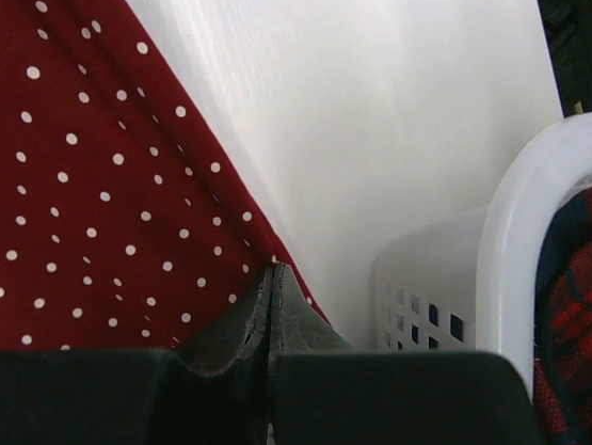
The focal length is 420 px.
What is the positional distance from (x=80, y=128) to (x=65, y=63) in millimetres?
22

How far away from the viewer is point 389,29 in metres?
0.190

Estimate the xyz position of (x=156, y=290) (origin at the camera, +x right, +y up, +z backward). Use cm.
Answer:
(-5.1, -2.5, -15.3)

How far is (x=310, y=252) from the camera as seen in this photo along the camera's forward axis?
0.594 feet

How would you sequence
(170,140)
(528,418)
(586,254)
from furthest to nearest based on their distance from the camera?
(170,140), (586,254), (528,418)

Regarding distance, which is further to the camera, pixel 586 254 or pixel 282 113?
pixel 282 113

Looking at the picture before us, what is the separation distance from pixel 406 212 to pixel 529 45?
0.379 feet

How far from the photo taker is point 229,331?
0.088 m

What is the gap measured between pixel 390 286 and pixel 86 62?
0.462 feet

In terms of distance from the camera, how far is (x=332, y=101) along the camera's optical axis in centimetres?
18.1

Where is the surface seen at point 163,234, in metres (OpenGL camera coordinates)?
(-0.048, -0.004, -0.151)

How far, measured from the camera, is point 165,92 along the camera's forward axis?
0.472 feet

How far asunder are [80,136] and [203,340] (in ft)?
0.319

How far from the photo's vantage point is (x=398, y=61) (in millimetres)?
192

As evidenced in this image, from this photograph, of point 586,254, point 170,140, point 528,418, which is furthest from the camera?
point 170,140

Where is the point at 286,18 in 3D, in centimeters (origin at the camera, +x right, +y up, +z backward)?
(-0.4, 8.3, -17.1)

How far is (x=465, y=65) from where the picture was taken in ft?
0.677

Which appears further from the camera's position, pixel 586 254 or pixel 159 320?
pixel 159 320

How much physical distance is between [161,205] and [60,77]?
0.178 feet

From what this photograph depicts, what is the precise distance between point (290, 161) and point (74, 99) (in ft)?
0.271

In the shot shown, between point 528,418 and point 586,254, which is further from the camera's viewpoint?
point 586,254

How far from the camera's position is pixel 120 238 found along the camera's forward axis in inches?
5.82

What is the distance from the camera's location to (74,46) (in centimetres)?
14.0
